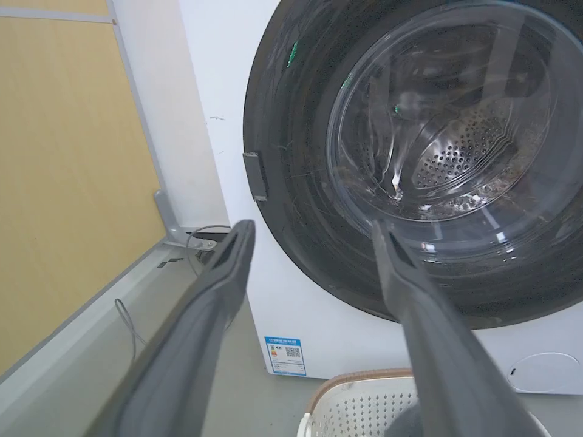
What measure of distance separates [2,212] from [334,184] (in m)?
0.711

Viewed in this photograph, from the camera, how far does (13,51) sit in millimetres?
633

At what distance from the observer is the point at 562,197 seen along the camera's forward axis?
1.071 ft

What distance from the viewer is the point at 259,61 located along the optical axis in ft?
1.015

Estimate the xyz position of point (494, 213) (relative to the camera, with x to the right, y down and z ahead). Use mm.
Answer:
(277, -6, 381)

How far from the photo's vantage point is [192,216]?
1.156m

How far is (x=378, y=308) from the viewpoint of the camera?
1.349 feet

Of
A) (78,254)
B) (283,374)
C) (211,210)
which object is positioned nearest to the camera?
(283,374)

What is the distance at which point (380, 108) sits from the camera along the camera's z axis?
0.359 meters

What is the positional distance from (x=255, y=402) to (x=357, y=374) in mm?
269

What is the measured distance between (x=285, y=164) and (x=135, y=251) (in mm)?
826

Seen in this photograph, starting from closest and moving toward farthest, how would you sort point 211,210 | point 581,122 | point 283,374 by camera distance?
point 581,122 < point 283,374 < point 211,210

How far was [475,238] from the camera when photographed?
1.291 ft

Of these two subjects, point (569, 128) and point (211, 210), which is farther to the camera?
point (211, 210)

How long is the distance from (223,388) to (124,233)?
0.577m

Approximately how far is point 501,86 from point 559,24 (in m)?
0.079

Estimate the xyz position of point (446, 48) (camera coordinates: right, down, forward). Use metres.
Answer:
(0.168, -0.185, 0.300)

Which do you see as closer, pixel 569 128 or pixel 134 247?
pixel 569 128

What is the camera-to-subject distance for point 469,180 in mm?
381

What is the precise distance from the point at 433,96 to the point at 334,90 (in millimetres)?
124

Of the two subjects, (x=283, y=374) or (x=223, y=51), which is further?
(x=283, y=374)

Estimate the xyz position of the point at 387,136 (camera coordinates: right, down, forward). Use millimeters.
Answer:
(126, -109, 381)

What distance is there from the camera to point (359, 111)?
14.18 inches
